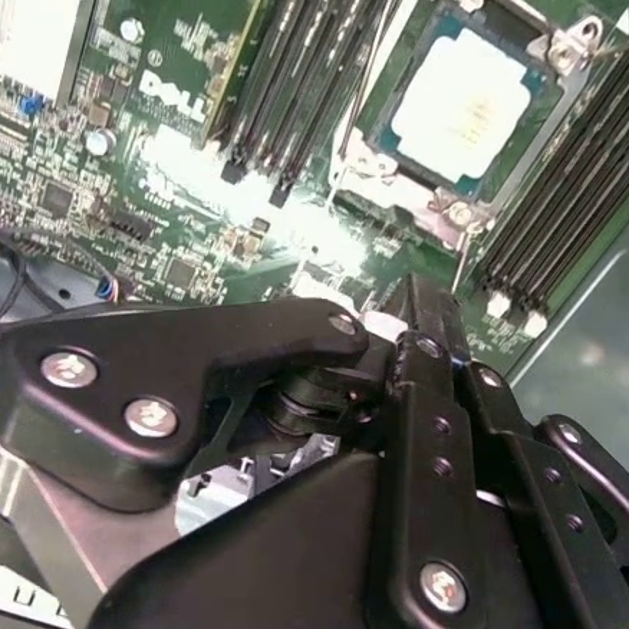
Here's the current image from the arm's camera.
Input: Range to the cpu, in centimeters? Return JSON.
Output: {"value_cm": 21.7}
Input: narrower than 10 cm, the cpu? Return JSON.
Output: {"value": true}
